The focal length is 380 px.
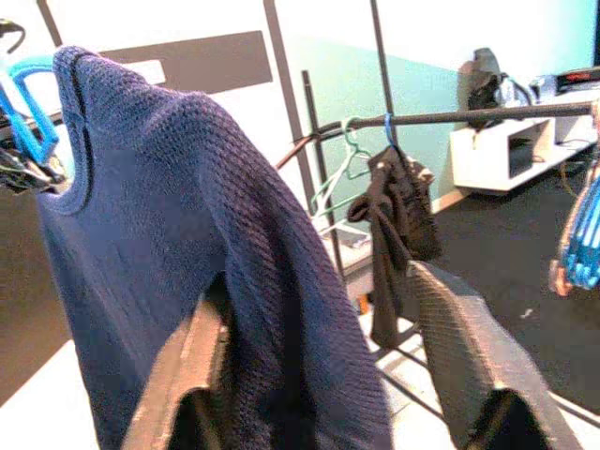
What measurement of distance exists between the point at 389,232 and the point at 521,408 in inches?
27.25

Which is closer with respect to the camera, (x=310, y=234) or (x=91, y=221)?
(x=310, y=234)

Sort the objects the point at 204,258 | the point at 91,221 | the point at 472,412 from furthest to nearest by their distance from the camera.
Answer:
the point at 91,221
the point at 204,258
the point at 472,412

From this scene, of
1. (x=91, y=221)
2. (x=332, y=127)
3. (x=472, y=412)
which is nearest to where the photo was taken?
(x=472, y=412)

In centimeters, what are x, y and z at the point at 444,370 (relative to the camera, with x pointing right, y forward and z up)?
(3.2, 8.4, -3.4)

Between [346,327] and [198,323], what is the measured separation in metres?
0.03

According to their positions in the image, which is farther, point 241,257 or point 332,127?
point 332,127

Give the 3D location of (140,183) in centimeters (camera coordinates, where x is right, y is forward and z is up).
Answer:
(-4.7, 11.0, 1.1)

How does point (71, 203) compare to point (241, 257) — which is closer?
point (241, 257)

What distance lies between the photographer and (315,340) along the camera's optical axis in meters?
0.08

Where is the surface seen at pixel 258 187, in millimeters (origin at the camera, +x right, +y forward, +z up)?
(-9, 76, 7)

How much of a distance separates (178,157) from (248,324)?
0.04 metres

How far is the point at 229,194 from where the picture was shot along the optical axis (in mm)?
76

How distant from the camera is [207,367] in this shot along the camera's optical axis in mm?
70

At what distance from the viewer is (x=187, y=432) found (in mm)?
65

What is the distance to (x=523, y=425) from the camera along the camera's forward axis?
0.216 feet

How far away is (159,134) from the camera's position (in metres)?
0.09

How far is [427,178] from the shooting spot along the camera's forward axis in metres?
0.81

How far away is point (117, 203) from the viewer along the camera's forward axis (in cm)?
13.2

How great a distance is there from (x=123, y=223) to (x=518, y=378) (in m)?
0.13

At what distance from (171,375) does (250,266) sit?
25mm

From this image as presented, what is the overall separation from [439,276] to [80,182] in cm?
13.6

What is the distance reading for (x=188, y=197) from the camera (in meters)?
0.09
